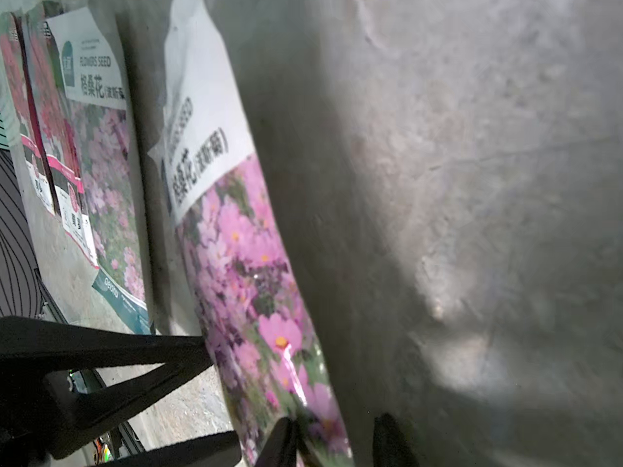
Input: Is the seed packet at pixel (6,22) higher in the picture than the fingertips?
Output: Yes.
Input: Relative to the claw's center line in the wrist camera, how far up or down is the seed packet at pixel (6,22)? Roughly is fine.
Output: Offset is 0.12 m up.
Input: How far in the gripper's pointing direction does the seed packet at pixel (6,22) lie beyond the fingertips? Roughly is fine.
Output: 0.28 m more.
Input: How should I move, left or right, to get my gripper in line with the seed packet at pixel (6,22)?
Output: Left, judging by the image.
